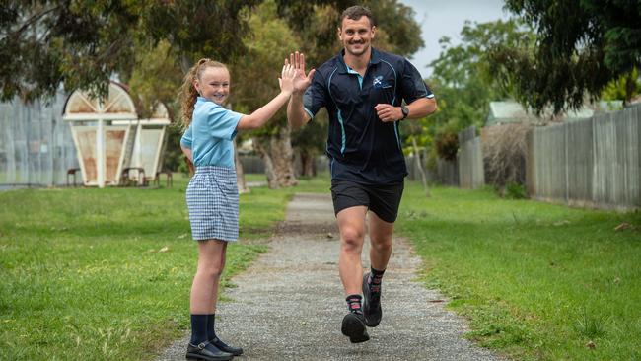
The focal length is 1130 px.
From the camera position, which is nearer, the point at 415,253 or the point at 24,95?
the point at 415,253

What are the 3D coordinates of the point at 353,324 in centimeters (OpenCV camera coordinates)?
(19, 83, 650)

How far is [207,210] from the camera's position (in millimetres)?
6582

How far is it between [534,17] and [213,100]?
10.2 meters

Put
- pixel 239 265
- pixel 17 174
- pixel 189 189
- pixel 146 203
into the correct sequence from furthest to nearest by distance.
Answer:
1. pixel 17 174
2. pixel 146 203
3. pixel 239 265
4. pixel 189 189

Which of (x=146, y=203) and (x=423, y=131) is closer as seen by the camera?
(x=146, y=203)

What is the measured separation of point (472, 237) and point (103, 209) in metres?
10.8

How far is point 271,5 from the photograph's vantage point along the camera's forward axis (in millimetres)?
33281

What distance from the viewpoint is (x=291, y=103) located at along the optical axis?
6.88m

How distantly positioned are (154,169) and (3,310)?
42.6 meters

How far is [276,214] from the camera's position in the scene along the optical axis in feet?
77.2

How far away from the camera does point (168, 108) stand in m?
38.6

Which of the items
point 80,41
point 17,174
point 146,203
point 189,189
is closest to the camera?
point 189,189

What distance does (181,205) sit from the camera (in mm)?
27297

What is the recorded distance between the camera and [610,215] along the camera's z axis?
18500mm

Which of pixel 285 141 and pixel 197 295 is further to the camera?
pixel 285 141

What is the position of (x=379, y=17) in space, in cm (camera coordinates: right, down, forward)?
(233, -648, 4503)

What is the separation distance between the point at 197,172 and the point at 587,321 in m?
2.63

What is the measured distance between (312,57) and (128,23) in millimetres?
14224

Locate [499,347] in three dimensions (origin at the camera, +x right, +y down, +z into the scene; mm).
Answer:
(1051, 981, 6656)

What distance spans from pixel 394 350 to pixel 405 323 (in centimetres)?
112

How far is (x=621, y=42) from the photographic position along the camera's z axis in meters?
13.1

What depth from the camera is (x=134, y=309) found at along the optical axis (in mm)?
8227
